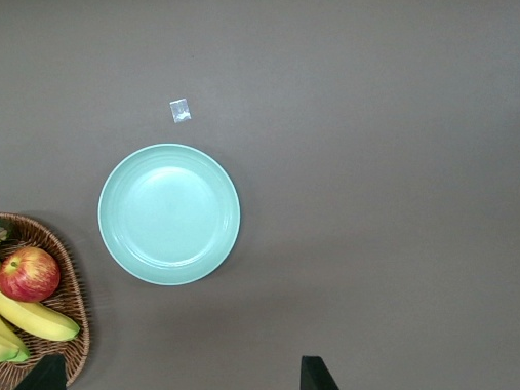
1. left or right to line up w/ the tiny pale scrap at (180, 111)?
Left
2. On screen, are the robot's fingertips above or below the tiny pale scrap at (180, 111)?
Below
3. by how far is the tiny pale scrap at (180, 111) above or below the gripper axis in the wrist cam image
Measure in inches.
Up by 6.7 inches
